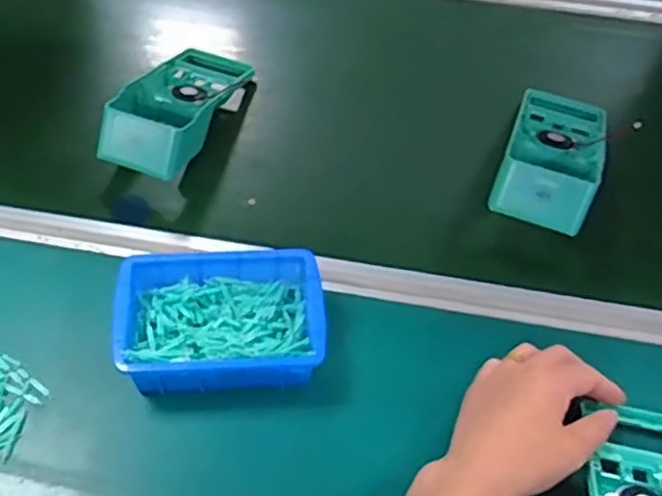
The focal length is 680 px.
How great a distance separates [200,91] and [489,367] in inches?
15.06

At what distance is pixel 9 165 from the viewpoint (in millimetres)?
870

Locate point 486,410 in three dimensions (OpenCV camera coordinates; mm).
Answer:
(102, 109, 453)

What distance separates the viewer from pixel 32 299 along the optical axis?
52.6cm

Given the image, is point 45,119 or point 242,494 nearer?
point 242,494

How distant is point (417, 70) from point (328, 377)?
53.8cm

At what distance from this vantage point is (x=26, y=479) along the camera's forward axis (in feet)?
1.462

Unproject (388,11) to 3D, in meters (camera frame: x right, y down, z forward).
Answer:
(0.068, -0.290, 0.882)

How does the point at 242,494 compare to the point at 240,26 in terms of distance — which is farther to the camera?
the point at 240,26

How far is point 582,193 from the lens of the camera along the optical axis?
23.08 inches

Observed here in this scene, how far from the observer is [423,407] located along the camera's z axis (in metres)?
0.520

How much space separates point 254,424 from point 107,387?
0.113 m

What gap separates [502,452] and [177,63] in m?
0.496

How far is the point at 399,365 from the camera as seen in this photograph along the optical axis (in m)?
0.528

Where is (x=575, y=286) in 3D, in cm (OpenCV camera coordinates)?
(20.3, 3.4, 58.8)

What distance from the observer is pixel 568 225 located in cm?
59.5

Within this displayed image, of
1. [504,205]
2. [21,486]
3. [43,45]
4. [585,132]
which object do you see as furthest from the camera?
[43,45]

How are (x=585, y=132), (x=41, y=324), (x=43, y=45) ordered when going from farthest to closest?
(x=43, y=45) → (x=585, y=132) → (x=41, y=324)

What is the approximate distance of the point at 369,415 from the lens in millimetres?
510

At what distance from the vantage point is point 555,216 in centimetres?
59.6

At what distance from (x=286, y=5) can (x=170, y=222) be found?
1.344 ft

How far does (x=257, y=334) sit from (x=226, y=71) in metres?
0.320

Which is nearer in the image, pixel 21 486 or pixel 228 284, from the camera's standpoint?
pixel 21 486
